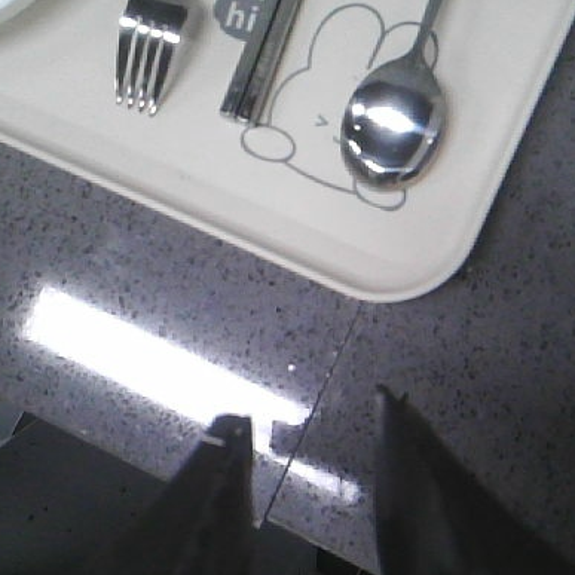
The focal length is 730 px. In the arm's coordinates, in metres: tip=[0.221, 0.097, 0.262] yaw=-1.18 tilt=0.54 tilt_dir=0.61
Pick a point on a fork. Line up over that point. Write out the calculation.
Fork: at (152, 21)
Going straight down, the gripper lands at: (374, 421)
Error right in the picture ~ -0.077 m
Error up in the picture ~ 0.150 m
Picture right, in the arm's axes = (cos(yaw), sin(yaw)) = (cos(-1.18), sin(-1.18)) = (0.381, -0.925)
Picture up, in the arm's axes = (-sin(yaw), cos(yaw)) = (0.925, 0.381)
Move = error right * picture right + error up * picture up = -0.077 * (0.381, -0.925) + 0.150 * (0.925, 0.381) = (0.109, 0.128) m
Goal = tip + move = (0.221, 0.097) + (0.109, 0.128) = (0.330, 0.225) m
Length of the move = sqrt(0.109**2 + 0.128**2) = 0.168 m
Lined up already (within 0.02 m)? 0.168 >= 0.02, so no
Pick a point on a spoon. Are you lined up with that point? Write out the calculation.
Spoon: at (392, 119)
Going straight down, the gripper lands at: (374, 421)
Error right in the picture ~ 0.011 m
Error up in the picture ~ 0.107 m
Picture right, in the arm's axes = (cos(yaw), sin(yaw)) = (cos(-1.18), sin(-1.18)) = (0.381, -0.925)
Picture up, in the arm's axes = (-sin(yaw), cos(yaw)) = (0.925, 0.381)
Move = error right * picture right + error up * picture up = 0.011 * (0.381, -0.925) + 0.107 * (0.925, 0.381) = (0.103, 0.031) m
Goal = tip + move = (0.221, 0.097) + (0.103, 0.031) = (0.324, 0.128) m
Length of the move = sqrt(0.103**2 + 0.031**2) = 0.108 m
Lined up (within 0.02 m)? 0.108 >= 0.02, so no
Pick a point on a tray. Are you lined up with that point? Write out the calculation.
Tray: at (271, 189)
Going straight down, the gripper lands at: (374, 421)
Error right in the picture ~ -0.036 m
Error up in the picture ~ 0.087 m
Picture right, in the arm's axes = (cos(yaw), sin(yaw)) = (cos(-1.18), sin(-1.18)) = (0.381, -0.925)
Picture up, in the arm's axes = (-sin(yaw), cos(yaw)) = (0.925, 0.381)
Move = error right * picture right + error up * picture up = -0.036 * (0.381, -0.925) + 0.087 * (0.925, 0.381) = (0.067, 0.066) m
Goal = tip + move = (0.221, 0.097) + (0.067, 0.066) = (0.288, 0.163) m
Length of the move = sqrt(0.067**2 + 0.066**2) = 0.094 m
Lined up (within 0.02 m)? 0.094 >= 0.02, so no
